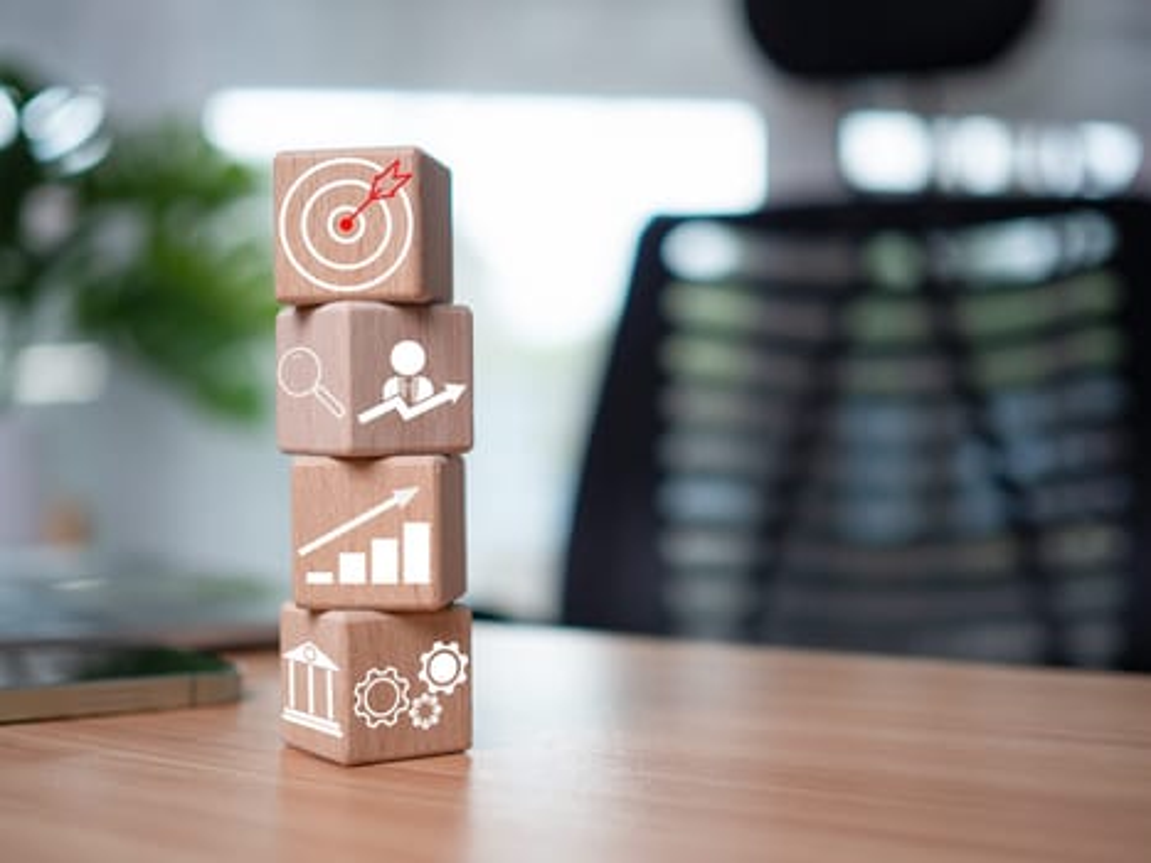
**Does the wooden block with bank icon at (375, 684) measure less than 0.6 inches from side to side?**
no

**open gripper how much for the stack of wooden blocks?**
1.8 inches

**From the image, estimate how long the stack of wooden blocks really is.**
6.1 inches

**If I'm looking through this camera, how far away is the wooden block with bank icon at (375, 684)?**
22.3 inches

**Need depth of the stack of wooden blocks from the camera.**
22.2 inches

